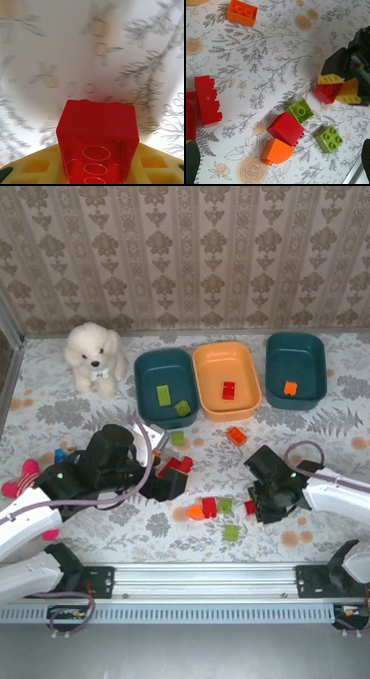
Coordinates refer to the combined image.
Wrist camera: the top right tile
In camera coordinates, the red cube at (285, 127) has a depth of 25.5 cm.
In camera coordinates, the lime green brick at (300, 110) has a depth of 29.2 cm.
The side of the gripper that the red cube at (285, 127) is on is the right.
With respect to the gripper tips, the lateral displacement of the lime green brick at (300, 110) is 3.6 cm right.
